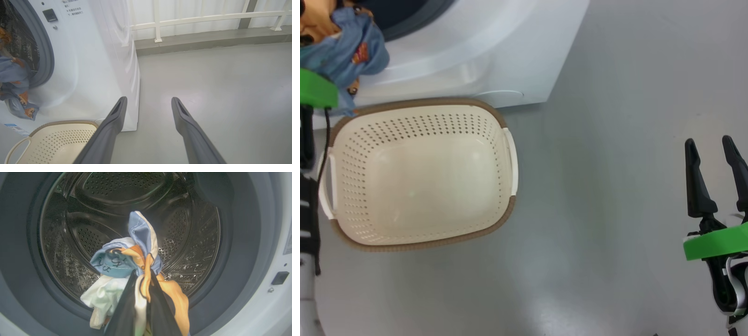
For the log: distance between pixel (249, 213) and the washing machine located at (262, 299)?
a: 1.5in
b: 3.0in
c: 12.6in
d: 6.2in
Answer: d
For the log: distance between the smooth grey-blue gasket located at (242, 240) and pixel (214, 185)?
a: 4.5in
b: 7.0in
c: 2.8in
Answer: c
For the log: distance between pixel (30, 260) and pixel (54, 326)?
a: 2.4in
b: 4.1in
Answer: b
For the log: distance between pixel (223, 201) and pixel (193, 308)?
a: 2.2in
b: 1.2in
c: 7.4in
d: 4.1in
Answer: c
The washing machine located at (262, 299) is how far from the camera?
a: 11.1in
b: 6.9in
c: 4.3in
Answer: b
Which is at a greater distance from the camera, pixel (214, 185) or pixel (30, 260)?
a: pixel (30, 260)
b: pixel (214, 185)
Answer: a
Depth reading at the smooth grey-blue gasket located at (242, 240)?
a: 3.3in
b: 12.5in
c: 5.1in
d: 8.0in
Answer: c
